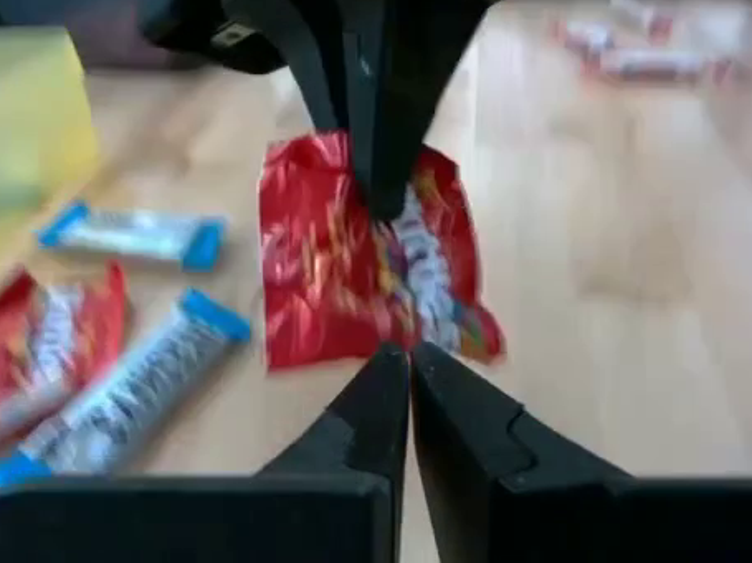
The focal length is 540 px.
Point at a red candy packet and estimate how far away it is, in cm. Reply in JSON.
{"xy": [346, 273], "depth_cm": 14.3}
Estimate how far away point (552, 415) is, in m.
0.178
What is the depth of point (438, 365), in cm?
9.2
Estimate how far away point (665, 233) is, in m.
0.242
